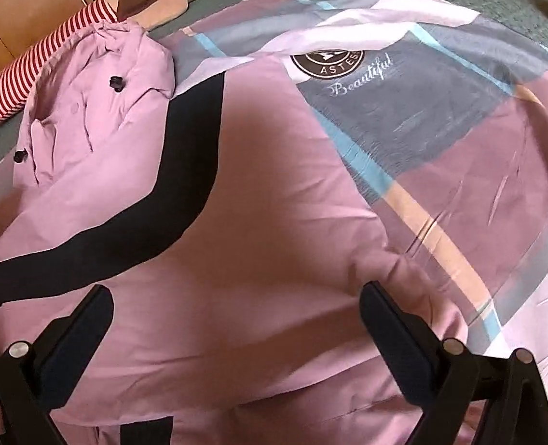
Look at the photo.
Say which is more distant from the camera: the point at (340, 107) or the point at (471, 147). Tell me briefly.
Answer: The point at (340, 107) is further.
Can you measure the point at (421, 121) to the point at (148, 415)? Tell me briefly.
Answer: Roughly 29.9 cm.
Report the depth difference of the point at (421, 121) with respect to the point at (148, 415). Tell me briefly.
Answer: The point at (421, 121) sits 10.5 cm further back.
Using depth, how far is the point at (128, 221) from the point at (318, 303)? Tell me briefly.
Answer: Around 13.9 cm.
